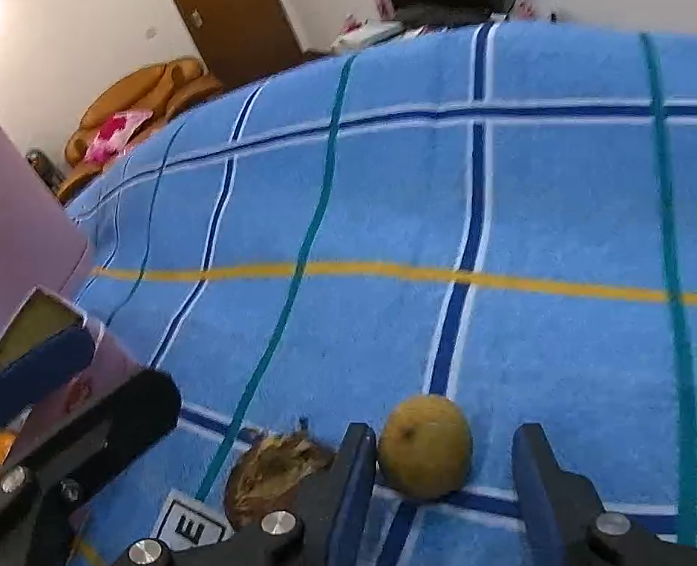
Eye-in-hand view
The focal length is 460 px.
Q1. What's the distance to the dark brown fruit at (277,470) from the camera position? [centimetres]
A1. Approximately 12 centimetres.

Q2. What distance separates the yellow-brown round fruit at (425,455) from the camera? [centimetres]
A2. Approximately 11 centimetres.

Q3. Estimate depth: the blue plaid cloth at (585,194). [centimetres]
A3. Approximately 16 centimetres.

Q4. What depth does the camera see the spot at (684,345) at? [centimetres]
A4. Approximately 11 centimetres.

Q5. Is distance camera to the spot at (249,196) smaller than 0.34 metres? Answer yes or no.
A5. Yes.

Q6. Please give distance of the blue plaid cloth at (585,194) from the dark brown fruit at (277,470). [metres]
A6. Approximately 0.15 metres.

